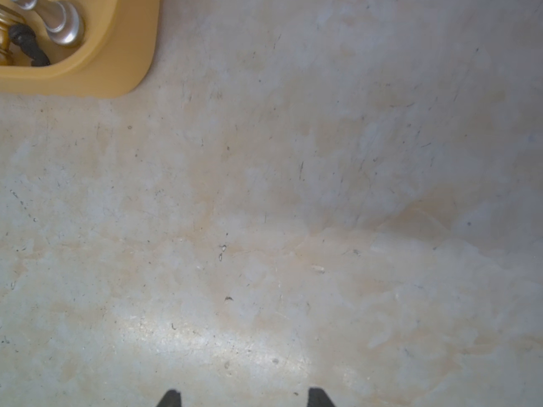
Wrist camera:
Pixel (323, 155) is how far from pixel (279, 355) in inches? 5.5 inches
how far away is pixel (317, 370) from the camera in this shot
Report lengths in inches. 8.0 inches
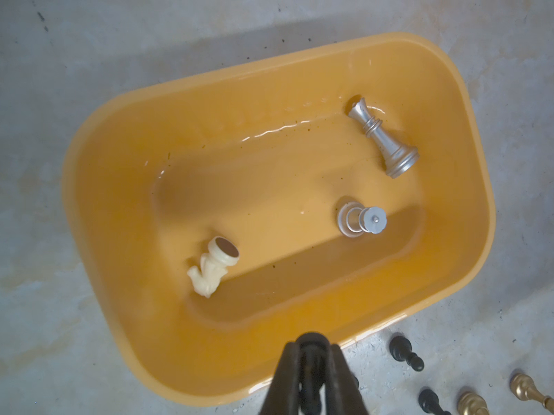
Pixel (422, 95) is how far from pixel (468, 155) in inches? 2.1 inches
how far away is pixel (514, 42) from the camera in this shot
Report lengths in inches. 8.6 inches
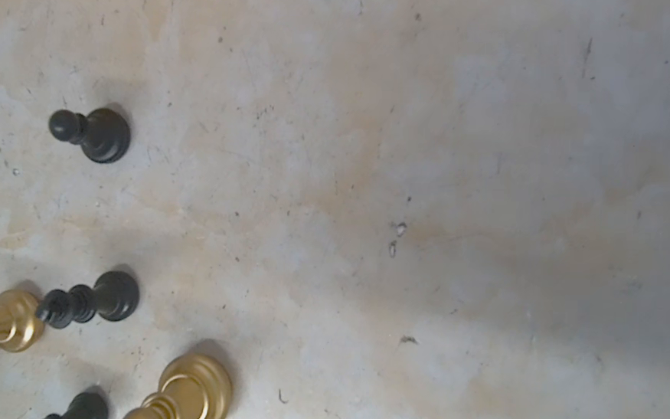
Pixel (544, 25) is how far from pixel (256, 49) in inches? 4.0 inches
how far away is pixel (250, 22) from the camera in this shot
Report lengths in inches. 7.7 inches
